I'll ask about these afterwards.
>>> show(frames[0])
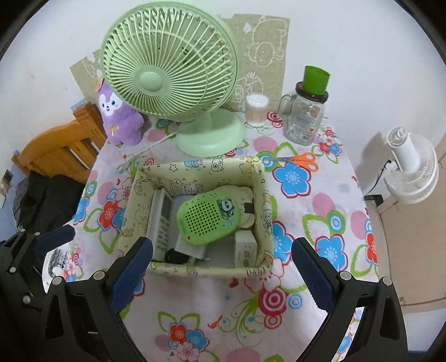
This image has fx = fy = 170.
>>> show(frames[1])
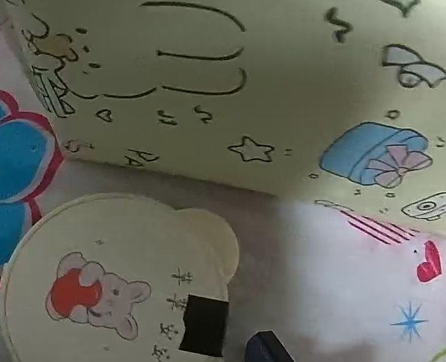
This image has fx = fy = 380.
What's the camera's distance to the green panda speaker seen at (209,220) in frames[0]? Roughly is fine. 25 cm
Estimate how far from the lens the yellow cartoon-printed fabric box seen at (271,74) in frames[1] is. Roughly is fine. 8 cm
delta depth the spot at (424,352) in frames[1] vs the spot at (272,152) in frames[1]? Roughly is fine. 2 cm
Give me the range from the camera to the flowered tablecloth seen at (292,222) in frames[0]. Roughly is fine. 29 cm
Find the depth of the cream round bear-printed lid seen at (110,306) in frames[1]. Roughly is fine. 11 cm
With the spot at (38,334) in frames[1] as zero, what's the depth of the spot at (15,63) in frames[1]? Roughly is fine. 5 cm
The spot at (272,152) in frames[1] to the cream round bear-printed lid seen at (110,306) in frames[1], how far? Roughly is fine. 7 cm
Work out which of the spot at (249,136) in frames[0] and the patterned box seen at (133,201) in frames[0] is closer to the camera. the patterned box seen at (133,201) in frames[0]
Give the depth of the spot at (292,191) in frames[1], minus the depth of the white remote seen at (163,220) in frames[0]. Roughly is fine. -14 cm
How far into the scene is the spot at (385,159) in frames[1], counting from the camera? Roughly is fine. 10 cm
